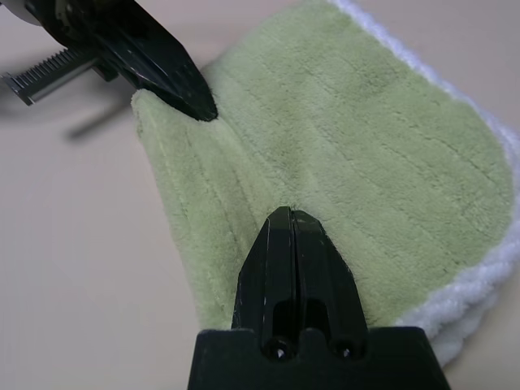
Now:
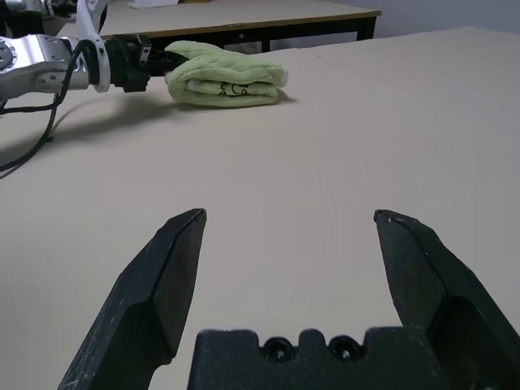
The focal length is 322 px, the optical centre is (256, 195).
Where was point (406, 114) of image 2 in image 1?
out of view
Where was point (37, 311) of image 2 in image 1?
out of view
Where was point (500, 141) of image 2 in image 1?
out of view
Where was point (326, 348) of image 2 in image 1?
on the gripper
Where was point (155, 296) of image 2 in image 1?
on the gripper
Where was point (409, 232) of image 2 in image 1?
on the gripper
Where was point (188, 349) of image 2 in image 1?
out of view
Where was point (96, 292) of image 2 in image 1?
out of view
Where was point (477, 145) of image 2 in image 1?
out of view
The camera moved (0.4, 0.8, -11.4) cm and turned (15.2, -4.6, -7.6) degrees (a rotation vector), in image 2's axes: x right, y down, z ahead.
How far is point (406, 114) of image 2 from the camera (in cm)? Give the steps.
Same point in image 1: out of view, so can't triangulate
Depth by eye ≈ 44.2 cm
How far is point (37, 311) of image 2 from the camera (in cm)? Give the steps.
Same point in image 1: out of view, so can't triangulate
Depth by eye ≈ 20.4 cm
